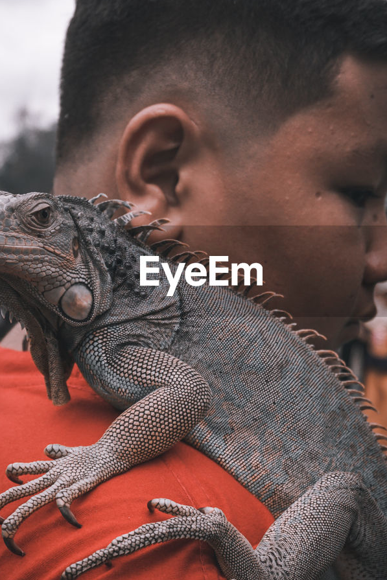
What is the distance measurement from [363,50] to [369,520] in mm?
1277

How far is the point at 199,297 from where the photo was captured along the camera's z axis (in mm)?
1529

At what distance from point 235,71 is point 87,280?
2.41 feet

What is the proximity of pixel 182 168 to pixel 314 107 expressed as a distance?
39 cm

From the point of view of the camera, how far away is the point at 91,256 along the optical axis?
137 centimetres

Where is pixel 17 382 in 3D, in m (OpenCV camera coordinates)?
(-0.47, 0.25, 1.62)

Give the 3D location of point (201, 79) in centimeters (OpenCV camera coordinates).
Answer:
(2, -58, 163)

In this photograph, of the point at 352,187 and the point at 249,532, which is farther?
the point at 352,187

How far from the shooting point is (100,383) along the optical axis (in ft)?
4.43

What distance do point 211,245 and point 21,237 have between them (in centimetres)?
55

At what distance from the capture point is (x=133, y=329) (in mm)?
1410

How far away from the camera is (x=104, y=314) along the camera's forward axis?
138cm

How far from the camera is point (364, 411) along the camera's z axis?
194 centimetres

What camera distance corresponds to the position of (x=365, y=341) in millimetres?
7211

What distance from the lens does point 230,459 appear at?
140 centimetres

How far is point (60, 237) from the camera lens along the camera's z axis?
4.27 feet

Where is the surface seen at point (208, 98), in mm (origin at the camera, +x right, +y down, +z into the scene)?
(40, -522, 1618)

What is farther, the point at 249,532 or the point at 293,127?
the point at 293,127

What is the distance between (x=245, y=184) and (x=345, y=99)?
0.37m

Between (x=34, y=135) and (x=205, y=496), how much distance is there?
1356 cm

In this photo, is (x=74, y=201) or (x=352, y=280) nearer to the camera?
(x=74, y=201)
